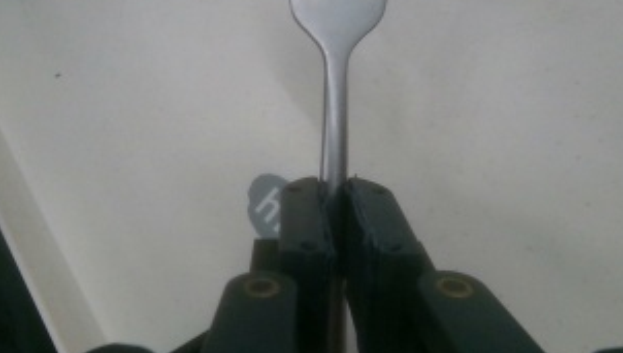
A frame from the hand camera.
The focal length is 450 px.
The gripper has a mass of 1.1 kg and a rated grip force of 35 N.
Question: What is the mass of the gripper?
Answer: The gripper has a mass of 1.1 kg.

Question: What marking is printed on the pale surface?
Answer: It has a grey, rounded logo with slanted pale letters that look like "hp", partly hidden.

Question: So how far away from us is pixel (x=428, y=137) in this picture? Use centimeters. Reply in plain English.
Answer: Relative to the camera, pixel (x=428, y=137) sits at a depth of 13.1 centimeters.

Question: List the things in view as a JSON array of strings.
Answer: ["dark gripper jaws", "silvery metal utensil", "pale surface", "grey logo"]

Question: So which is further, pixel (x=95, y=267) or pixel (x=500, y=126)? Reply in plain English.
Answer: Looking at pixel (x=95, y=267) and pixel (x=500, y=126), the one further back is pixel (x=95, y=267).

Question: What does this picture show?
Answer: A dark gripper holds a silvery metal utensil, its head cut off by the top of the frame, above a pale surface with a grey logo.

